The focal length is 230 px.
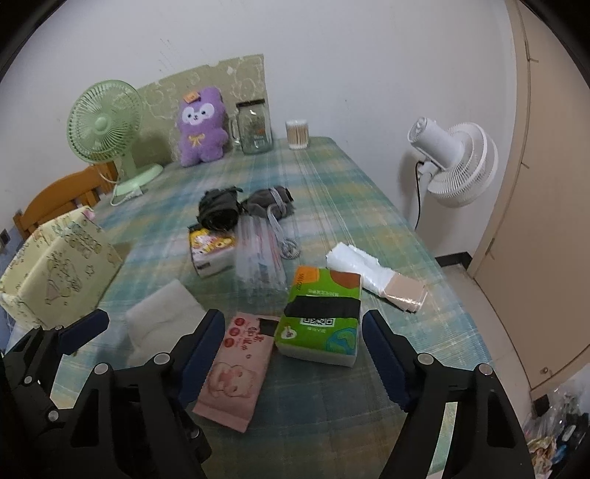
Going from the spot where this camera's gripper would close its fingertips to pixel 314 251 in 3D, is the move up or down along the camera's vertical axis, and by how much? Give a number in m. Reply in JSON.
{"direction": "up", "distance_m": 0.039}

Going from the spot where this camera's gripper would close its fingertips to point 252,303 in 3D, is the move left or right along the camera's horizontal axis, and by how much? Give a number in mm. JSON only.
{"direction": "left", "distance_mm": 36}

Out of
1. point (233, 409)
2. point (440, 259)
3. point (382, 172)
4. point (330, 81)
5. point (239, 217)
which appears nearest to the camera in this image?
point (233, 409)

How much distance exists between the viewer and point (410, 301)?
16.3cm

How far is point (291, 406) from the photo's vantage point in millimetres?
124

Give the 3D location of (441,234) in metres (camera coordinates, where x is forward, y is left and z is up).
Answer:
(0.941, -0.726, 0.095)

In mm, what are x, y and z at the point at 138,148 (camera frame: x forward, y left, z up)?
(553, 505, 343)

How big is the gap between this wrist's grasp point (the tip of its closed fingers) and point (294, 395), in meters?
0.058

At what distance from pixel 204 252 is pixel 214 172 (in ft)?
1.041

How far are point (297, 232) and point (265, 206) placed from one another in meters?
0.050

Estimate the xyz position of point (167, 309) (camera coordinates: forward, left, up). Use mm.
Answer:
(164, 105, -46)

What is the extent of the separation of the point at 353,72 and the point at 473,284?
1217 mm

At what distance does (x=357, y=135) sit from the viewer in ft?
2.038

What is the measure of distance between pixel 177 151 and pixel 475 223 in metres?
1.360

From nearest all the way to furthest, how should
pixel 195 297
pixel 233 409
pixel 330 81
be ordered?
pixel 233 409 → pixel 195 297 → pixel 330 81

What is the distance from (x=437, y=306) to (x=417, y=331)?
3.4 centimetres

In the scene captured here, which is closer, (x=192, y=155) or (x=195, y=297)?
(x=195, y=297)

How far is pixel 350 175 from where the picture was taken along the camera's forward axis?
37.6 cm

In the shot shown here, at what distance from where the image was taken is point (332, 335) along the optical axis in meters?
0.139

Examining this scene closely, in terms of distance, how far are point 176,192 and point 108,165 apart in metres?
0.433

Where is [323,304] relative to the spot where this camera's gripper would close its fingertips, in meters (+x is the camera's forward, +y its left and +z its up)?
(0.028, -0.020, 0.001)

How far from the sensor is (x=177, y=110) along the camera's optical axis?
507 mm

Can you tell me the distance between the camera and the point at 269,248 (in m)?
0.215

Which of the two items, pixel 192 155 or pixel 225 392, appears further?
pixel 192 155

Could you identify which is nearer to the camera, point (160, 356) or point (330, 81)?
point (160, 356)

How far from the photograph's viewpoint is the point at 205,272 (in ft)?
0.710

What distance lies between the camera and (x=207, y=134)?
488 millimetres
